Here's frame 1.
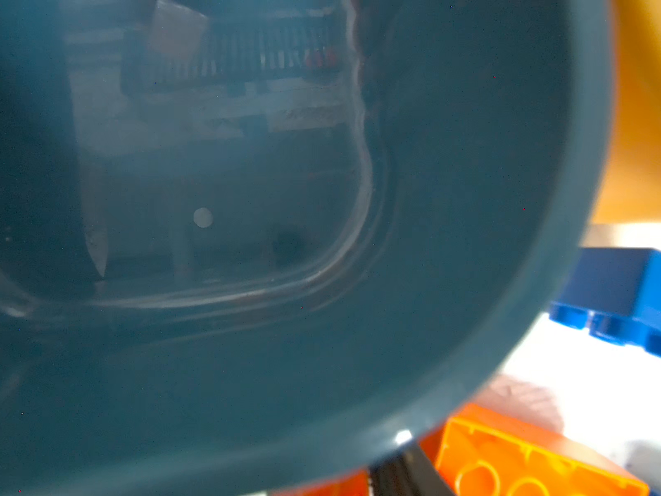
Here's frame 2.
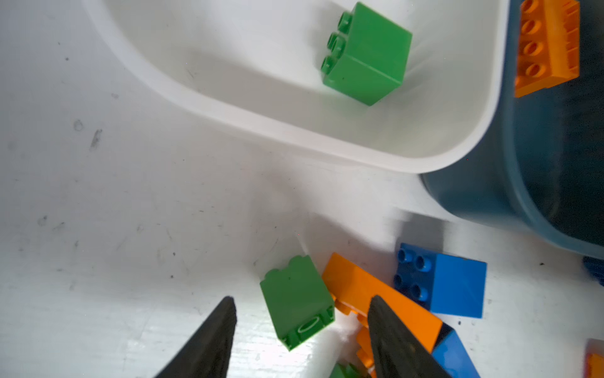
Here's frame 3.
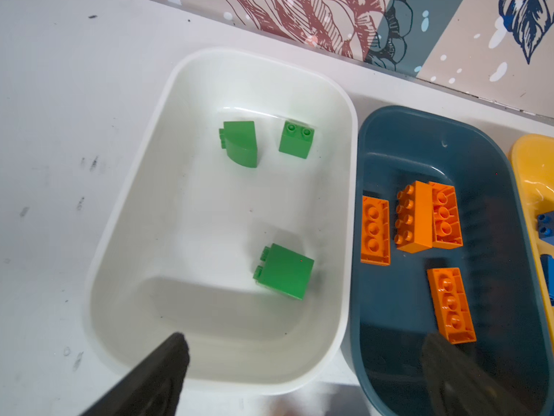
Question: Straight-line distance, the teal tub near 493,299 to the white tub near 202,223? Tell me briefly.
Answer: ~0.284 metres

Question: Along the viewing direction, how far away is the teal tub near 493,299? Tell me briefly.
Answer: It's roughly 0.214 metres from the lens.

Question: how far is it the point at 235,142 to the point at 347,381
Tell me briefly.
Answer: Close to 0.222 metres.

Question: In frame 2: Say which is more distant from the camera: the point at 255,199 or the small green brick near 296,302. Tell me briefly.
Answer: My answer is the point at 255,199.

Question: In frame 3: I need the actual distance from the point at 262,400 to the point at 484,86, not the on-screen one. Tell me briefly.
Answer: I'd say 0.495 metres.

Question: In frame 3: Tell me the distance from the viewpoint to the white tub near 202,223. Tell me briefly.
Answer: 0.238 metres, roughly.

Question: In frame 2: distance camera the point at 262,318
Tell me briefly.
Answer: Close to 0.129 metres.

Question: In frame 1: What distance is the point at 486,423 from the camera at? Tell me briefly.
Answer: The camera is 0.089 metres from the point at 486,423.

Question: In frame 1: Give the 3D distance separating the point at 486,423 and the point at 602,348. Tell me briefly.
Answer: Best guess: 0.063 metres.

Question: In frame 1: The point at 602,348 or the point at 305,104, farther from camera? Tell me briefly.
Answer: The point at 602,348 lies farther out.

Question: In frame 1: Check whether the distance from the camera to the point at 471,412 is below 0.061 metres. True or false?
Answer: False.

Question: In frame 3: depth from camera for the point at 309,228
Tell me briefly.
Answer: Somewhere near 0.246 metres.

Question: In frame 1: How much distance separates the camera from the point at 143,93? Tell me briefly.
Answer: The camera is 0.086 metres from the point at 143,93.

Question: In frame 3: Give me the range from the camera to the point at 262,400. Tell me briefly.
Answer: 0.202 metres.

